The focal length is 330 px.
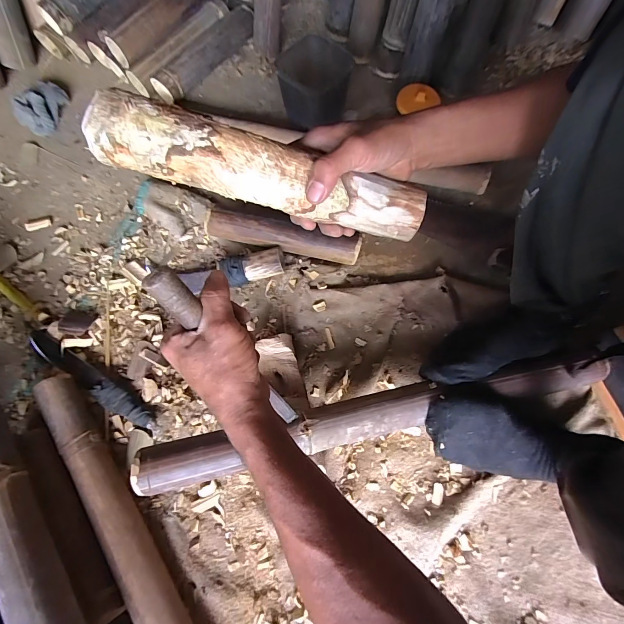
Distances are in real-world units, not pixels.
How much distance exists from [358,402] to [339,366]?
0.099m

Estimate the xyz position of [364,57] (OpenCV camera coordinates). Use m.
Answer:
(0.114, -0.554, 0.728)

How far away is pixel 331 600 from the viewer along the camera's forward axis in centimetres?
20.4

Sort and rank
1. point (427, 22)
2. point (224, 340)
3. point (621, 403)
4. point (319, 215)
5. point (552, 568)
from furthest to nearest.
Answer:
point (427, 22), point (621, 403), point (552, 568), point (319, 215), point (224, 340)

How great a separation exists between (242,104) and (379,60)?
0.995 ft

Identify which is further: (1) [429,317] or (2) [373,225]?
(1) [429,317]

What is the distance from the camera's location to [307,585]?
0.699ft

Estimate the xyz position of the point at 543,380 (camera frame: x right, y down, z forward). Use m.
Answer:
(0.328, 0.097, 0.473)

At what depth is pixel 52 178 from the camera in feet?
2.170

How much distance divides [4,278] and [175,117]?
54.9 centimetres

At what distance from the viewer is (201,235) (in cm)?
61.9

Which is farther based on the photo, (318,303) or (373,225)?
(318,303)

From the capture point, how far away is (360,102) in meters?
0.713

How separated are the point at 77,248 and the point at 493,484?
0.796 m

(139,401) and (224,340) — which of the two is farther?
(139,401)

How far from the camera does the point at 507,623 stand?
1.413ft

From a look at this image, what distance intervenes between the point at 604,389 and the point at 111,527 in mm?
725

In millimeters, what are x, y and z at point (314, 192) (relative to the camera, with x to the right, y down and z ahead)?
(2, -108, 304)

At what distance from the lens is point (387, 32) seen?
0.664 meters

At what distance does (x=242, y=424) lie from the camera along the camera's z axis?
0.848 feet

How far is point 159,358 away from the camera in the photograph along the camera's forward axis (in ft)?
1.768

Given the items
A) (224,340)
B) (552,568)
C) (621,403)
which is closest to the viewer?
(224,340)

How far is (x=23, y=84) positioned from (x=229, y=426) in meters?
0.931
